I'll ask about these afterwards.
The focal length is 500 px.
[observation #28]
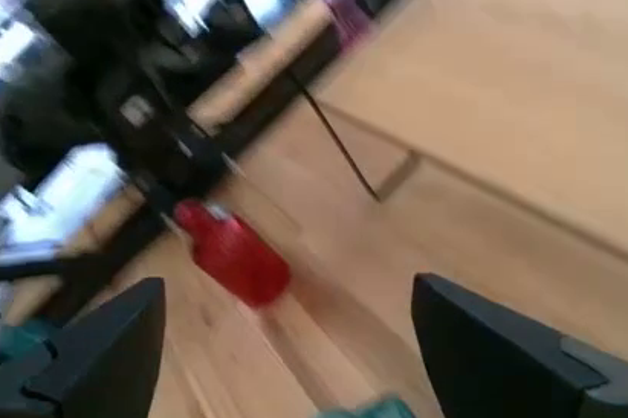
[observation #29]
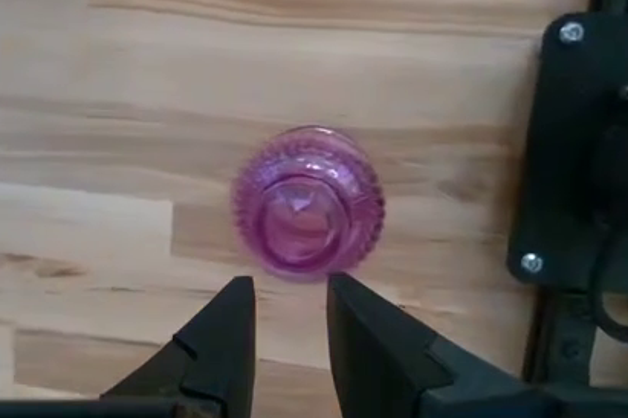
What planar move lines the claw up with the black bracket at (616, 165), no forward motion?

Right 14.0 centimeters and up 0.3 centimeters.

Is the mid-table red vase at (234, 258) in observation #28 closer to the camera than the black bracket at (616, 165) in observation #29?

No.

